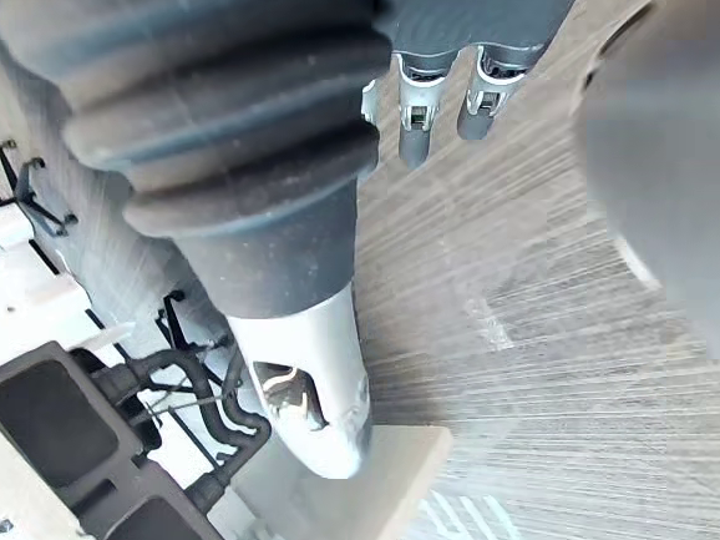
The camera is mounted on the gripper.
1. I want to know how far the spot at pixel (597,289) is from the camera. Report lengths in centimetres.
roughly 59.0 cm
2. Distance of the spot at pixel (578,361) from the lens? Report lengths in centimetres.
roughly 65.6 cm
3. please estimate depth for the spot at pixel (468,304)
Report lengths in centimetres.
roughly 72.1 cm
